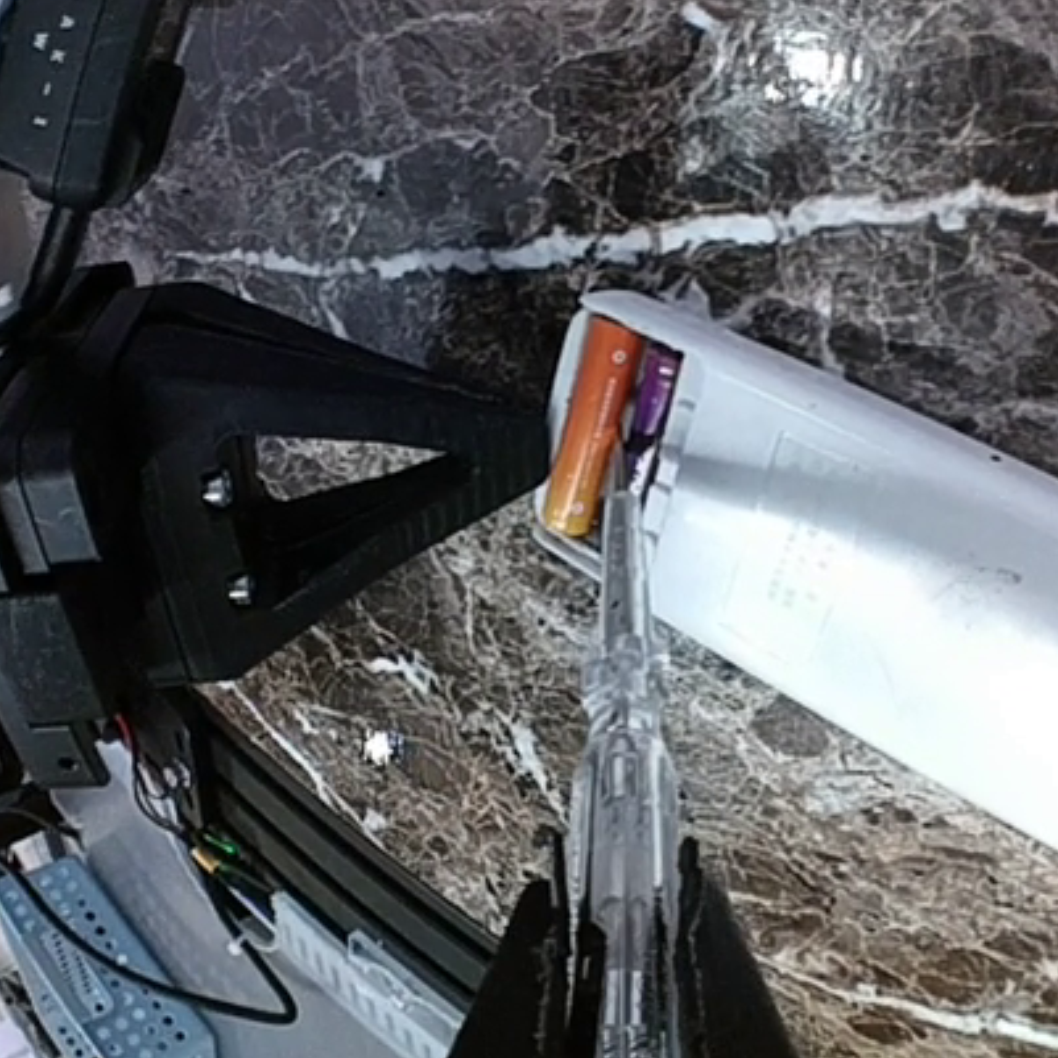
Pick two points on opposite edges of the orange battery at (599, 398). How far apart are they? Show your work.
True size ≈ 4.1 cm
Endpoints: (566, 533), (618, 325)
Size in the image = √((618 − 566)² + (533 − 325)²) = 214 px
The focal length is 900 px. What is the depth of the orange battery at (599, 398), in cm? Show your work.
Depth = focal length × true size ÷ size in the image = 900 × 4.1 ÷ 214 = 17.2 cm
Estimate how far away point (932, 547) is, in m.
0.129
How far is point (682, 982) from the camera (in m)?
0.069
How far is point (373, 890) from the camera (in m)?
0.294
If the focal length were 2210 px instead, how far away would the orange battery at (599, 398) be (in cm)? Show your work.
Depth = focal length × true size ÷ size in the image = 2210 × 4.1 ÷ 214 = 42.3 cm
